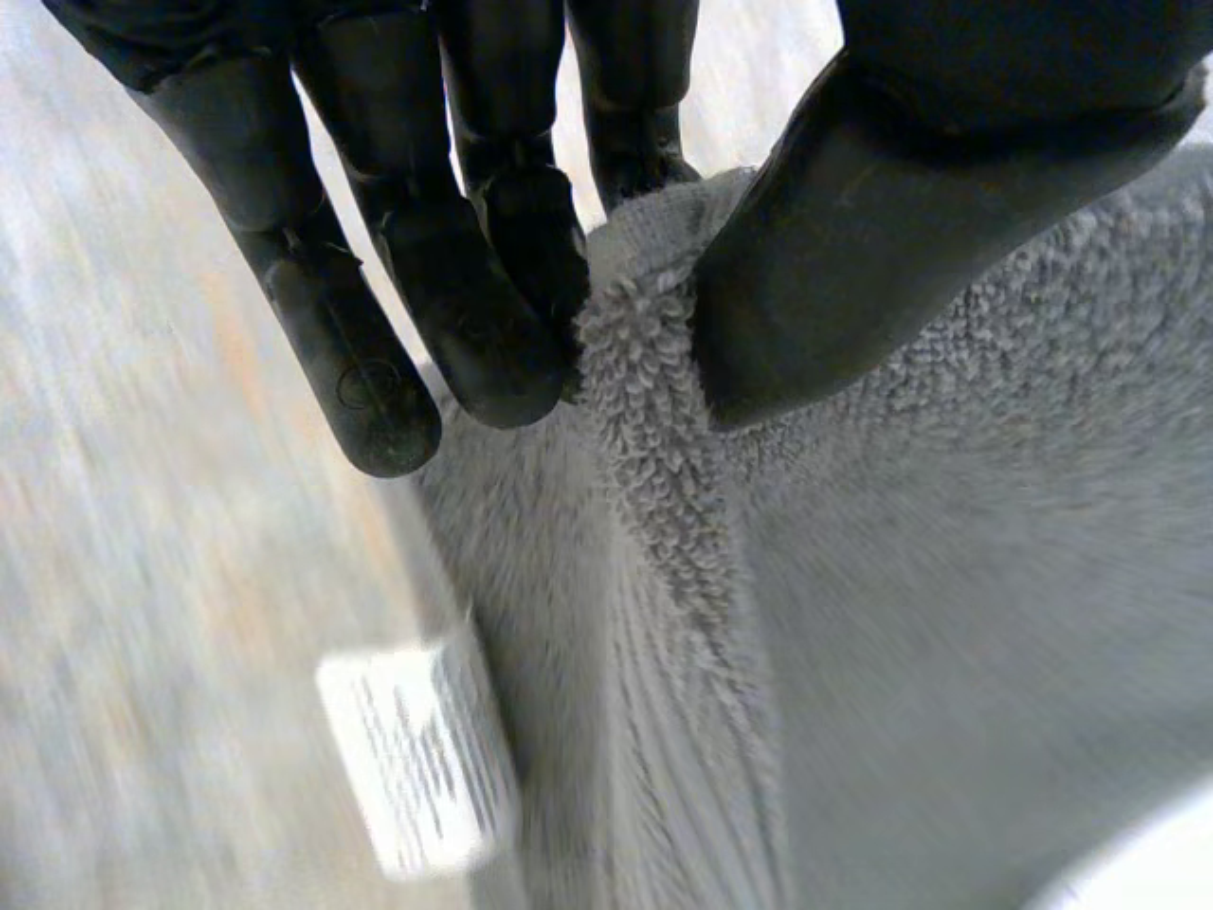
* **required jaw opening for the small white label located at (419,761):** 4.0 in
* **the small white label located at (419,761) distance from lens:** 19.1 in
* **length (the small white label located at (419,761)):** 5.8 in
